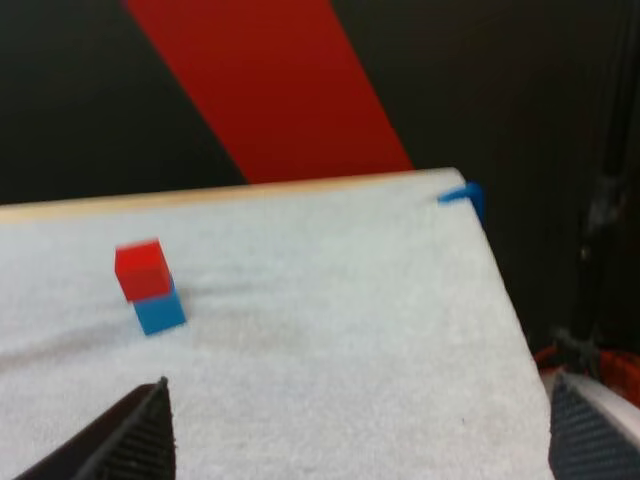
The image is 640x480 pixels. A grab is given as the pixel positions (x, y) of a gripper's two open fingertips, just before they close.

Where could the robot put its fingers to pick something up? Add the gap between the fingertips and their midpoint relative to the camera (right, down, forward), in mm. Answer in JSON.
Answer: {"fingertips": [[111, 289], [181, 269]], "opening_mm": 64, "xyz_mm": [-166, 28, 564]}

